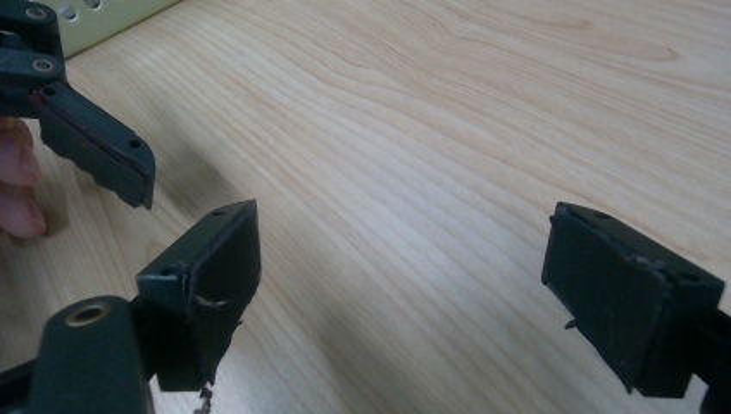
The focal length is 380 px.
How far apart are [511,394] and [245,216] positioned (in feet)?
0.290

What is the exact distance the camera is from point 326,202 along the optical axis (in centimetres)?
15.0

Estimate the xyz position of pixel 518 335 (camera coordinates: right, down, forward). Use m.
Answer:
(0.047, 0.039, 0.114)

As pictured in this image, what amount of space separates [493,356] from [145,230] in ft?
0.457

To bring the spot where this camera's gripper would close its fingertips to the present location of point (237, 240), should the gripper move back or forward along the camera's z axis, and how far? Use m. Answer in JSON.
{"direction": "back", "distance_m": 0.041}

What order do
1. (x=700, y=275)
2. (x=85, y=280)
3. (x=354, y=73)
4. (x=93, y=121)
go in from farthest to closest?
(x=354, y=73) > (x=85, y=280) > (x=93, y=121) > (x=700, y=275)

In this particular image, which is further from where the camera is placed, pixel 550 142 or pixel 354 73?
pixel 354 73

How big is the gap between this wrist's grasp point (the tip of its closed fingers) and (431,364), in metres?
0.043

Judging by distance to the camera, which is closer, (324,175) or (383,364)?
(383,364)

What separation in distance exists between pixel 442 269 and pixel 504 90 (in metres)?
0.095

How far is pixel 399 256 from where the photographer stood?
13.4 cm

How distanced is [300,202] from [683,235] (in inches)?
5.34

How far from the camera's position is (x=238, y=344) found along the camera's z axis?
0.123 m

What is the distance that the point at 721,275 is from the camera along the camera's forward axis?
0.116 metres

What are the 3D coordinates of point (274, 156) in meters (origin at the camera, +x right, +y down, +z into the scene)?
(-0.040, -0.022, 0.167)

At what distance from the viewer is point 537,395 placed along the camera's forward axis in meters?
0.105

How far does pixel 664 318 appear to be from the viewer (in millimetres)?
63

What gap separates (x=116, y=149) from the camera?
11.1 cm

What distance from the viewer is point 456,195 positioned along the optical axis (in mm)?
145

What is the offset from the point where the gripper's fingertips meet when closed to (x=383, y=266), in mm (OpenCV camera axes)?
(-2, 15, 20)

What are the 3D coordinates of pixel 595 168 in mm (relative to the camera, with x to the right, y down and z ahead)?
(89, -15, 143)

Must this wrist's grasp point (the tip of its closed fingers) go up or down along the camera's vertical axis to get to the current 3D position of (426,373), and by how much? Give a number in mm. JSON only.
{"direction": "down", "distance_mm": 43}

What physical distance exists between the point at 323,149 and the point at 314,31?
93mm

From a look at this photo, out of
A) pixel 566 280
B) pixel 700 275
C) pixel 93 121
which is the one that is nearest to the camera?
pixel 700 275

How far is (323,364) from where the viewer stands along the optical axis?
116 mm

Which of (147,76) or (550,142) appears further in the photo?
(147,76)

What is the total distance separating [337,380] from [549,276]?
68 millimetres
